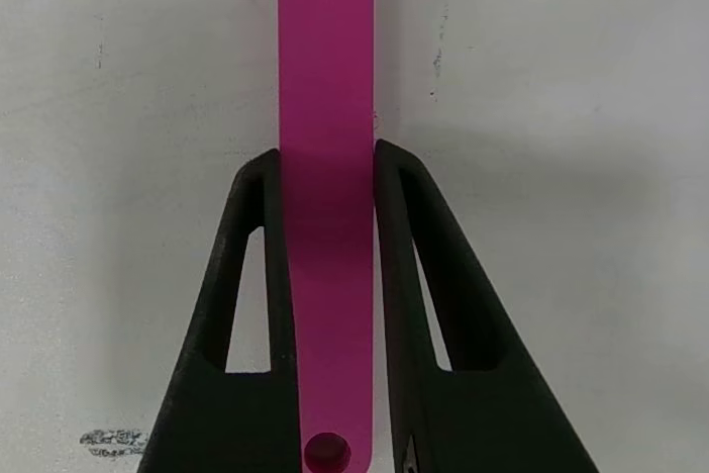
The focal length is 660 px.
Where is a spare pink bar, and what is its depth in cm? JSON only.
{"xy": [326, 129], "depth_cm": 12.3}
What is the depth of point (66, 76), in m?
0.131
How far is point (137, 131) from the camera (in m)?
0.132
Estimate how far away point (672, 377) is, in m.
0.134
